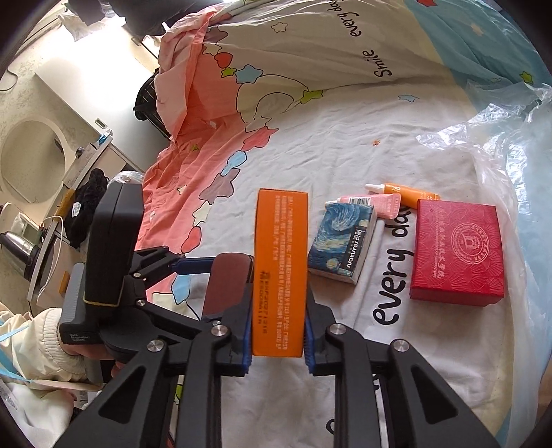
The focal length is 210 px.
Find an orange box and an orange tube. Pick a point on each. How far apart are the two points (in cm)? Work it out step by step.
Orange box: pixel (282, 212), depth ≈ 9.1 cm
Orange tube: pixel (409, 195), depth ≈ 15.7 cm
Difference in the image plane ≈ 11.7 cm
Depth difference = 15.7 − 9.1 = 6.6 cm
Straight-line distance = √(difference in the image plane² + depth difference²) = √(11.7² + 6.6²) = 13.4 cm
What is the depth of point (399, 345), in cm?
6.3
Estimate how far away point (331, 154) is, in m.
0.25
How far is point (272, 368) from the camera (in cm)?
15.1
